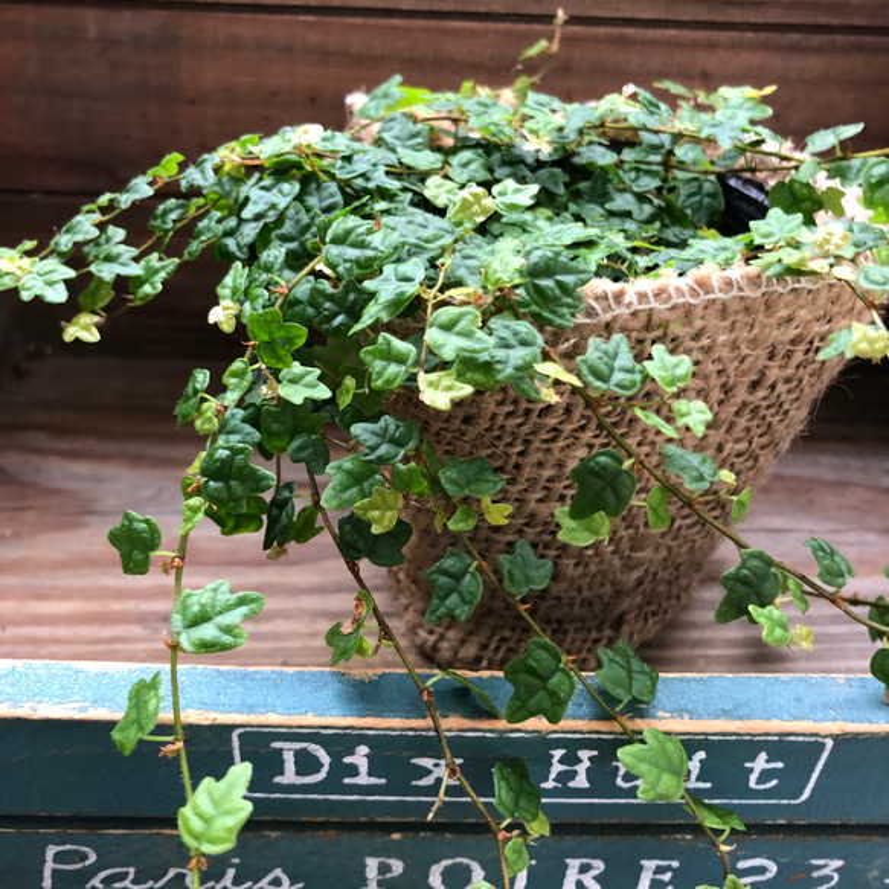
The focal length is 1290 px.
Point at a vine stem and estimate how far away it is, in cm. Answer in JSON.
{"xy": [418, 685], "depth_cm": 30.0}
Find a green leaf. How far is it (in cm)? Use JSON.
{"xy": [217, 811], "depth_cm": 25.2}
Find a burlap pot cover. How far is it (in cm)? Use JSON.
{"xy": [551, 441], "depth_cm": 31.6}
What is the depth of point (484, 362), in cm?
26.6
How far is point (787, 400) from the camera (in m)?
0.343
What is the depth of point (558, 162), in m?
0.379
